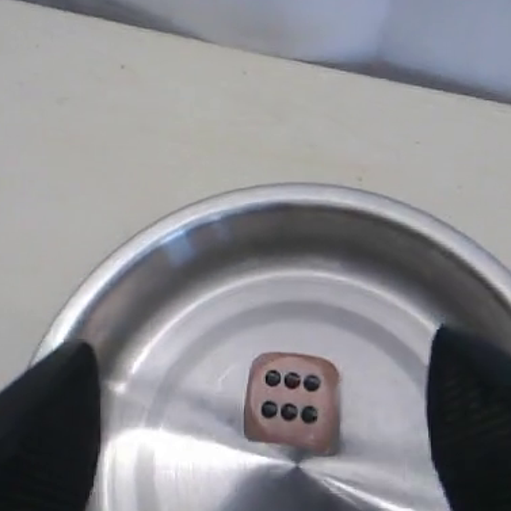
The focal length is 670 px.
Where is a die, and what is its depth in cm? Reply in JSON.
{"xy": [293, 388], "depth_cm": 21.7}
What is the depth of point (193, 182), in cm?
28.7
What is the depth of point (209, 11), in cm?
29.9
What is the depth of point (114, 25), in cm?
32.3
